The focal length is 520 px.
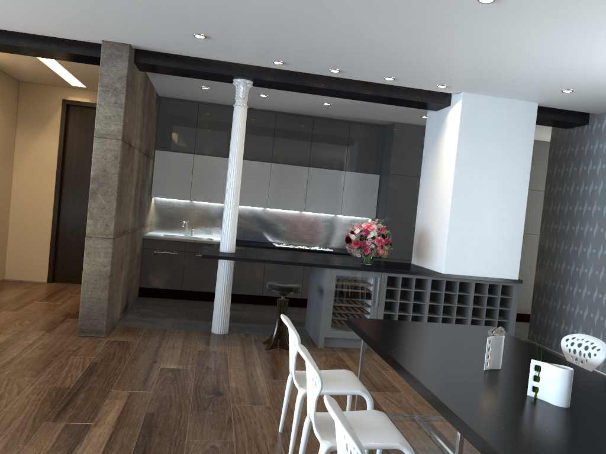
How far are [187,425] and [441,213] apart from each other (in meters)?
3.86

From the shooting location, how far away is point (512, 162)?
6032 mm

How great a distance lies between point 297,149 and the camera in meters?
8.31

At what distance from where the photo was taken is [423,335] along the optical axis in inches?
142

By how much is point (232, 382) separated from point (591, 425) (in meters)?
2.90

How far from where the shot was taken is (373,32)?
4263mm

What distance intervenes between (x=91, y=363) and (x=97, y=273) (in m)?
1.08

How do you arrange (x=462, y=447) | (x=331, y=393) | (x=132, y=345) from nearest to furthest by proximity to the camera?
(x=462, y=447) → (x=331, y=393) → (x=132, y=345)

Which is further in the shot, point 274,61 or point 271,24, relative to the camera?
point 274,61

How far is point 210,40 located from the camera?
4898 millimetres

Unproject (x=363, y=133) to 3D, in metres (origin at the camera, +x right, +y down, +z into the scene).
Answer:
(0.97, -1.51, 8.47)

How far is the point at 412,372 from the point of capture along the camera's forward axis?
8.92 feet

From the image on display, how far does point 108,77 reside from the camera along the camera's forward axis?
526cm

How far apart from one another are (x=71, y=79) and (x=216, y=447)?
20.9ft

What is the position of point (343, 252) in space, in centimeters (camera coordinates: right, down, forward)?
(63, 39, 815)

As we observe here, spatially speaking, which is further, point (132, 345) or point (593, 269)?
point (593, 269)

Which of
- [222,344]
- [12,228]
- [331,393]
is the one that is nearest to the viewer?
[331,393]

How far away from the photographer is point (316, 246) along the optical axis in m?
8.30

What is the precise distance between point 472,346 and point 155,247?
534 centimetres

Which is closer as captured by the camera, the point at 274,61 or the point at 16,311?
the point at 274,61

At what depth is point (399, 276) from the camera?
597cm

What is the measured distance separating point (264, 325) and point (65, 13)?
13.3 feet

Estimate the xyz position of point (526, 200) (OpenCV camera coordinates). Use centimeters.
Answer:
(259, -31, 609)
